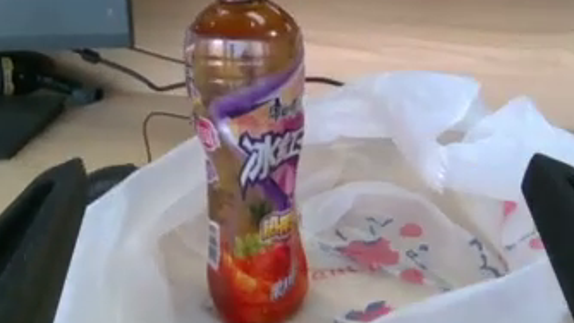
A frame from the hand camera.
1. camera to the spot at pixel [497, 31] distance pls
about 600 millimeters
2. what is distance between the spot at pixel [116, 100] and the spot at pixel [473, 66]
about 454 millimeters
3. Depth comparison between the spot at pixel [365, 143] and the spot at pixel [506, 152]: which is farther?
the spot at pixel [365, 143]
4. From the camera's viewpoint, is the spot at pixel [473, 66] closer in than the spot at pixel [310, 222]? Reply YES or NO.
NO
